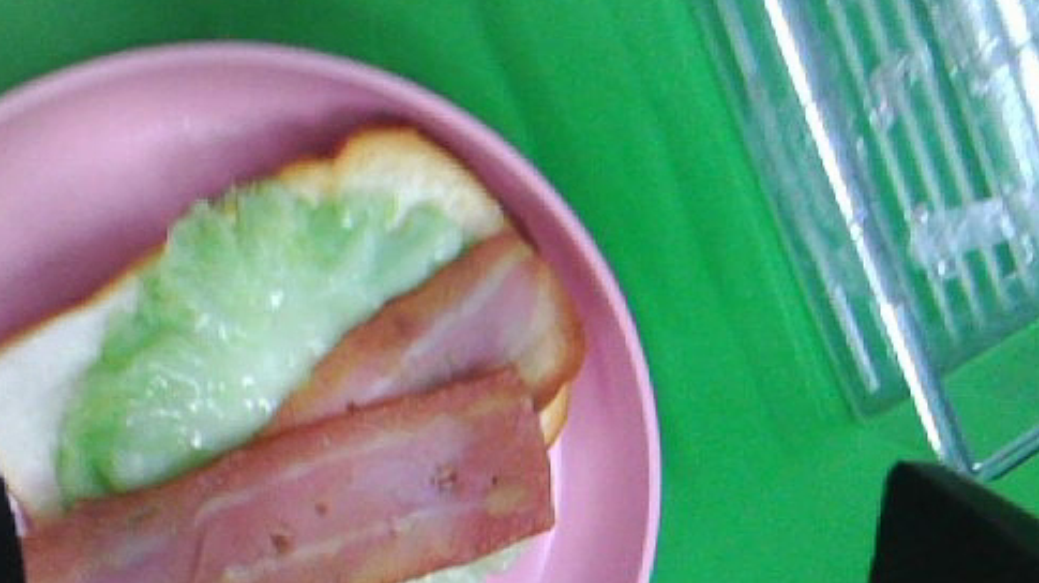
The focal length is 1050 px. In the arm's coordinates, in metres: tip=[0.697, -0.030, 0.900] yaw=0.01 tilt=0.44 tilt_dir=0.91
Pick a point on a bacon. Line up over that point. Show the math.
Bacon: pixel (163, 581)
Going straight down, the gripper lands at: (274, 381)
Error right in the picture ≈ -0.024 m
Error up in the picture ≈ -0.045 m
Picture right, in the arm's axes = (cos(yaw), sin(yaw)) = (cos(0.01), sin(0.01)) = (1.000, 0.010)
Picture up, in the arm's axes = (-sin(yaw), cos(yaw)) = (-0.010, 1.000)
Move = error right · picture right + error up · picture up = -0.024 · (1.000, 0.010) + (-0.045) · (-0.010, 1.000) = (-0.024, -0.045) m
New position = tip + move = (0.697, -0.030) + (-0.024, -0.045) = (0.673, -0.075) m
Length of the move = √((-0.024)² + (-0.045)²) = 0.051 m
Lined up before moving (within 0.02 m)? 0.051 ≥ 0.02, so no
